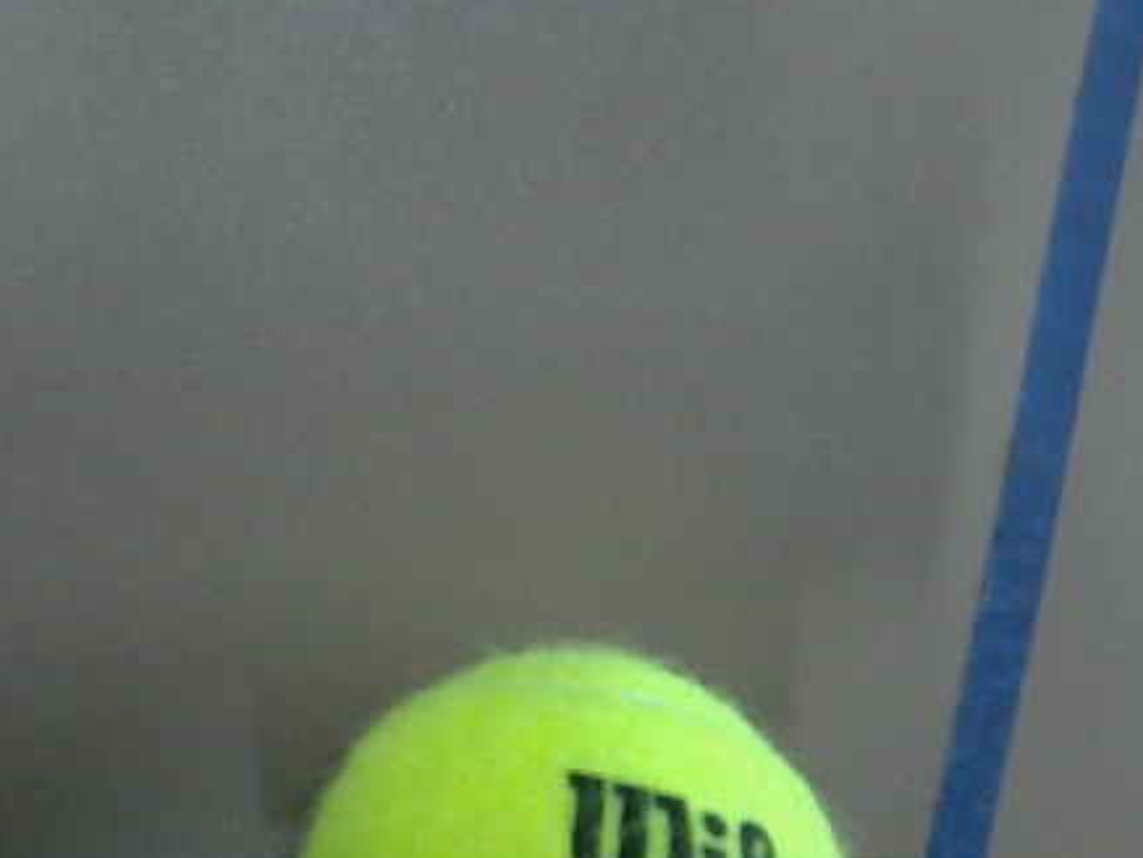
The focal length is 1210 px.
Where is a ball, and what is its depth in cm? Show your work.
Pixel: (562, 770)
Opposite edges: (339, 770), (793, 770)
Size in pixels = 793 - 339 = 454 px
Real size ≈ 5.3 cm
Depth = focal length * real size / size in pixels = 1210 * 5.3 / 454 = 14.1 cm
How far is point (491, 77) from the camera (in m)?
0.17
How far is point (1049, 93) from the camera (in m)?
0.19
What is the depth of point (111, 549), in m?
0.17
